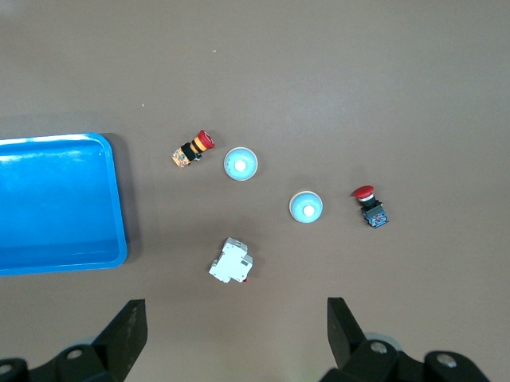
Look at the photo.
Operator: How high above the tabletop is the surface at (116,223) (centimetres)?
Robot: 3.3 cm.
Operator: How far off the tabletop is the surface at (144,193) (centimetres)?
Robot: 0.0 cm.
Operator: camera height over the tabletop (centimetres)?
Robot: 60.0 cm.
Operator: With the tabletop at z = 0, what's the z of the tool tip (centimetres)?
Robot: 44.9 cm.
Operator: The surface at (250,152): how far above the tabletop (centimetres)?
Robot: 2.0 cm.
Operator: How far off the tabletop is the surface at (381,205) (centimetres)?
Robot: 2.5 cm.
